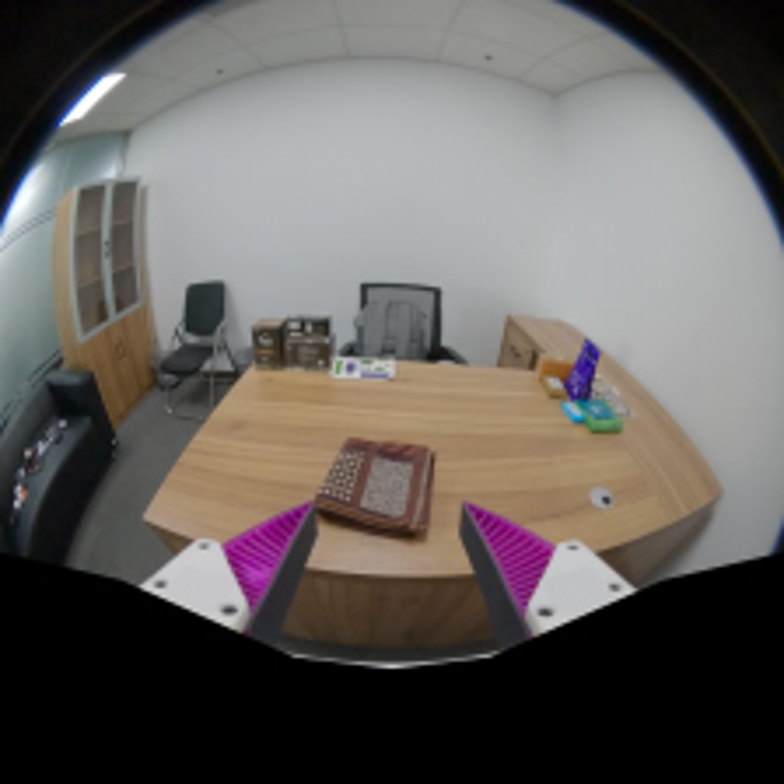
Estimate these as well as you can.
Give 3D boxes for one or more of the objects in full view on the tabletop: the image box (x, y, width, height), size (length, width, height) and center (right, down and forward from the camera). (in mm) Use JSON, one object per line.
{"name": "brown patterned folded cloth", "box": [315, 438, 119, 98], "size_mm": [185, 165, 53], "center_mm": [-20, 166, 520]}

